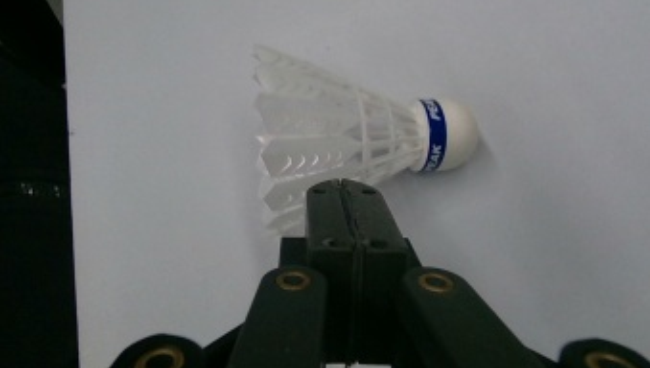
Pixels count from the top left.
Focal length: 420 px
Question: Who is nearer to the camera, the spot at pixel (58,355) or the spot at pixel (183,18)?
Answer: It's the spot at pixel (58,355).

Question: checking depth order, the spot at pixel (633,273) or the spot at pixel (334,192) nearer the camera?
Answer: The spot at pixel (334,192) is nearer the lens.

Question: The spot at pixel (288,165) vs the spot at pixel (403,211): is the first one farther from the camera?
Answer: No.

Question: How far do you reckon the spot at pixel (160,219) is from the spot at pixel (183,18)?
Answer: About 4.3 in.

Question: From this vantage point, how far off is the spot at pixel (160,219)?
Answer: Approximately 6.8 in.

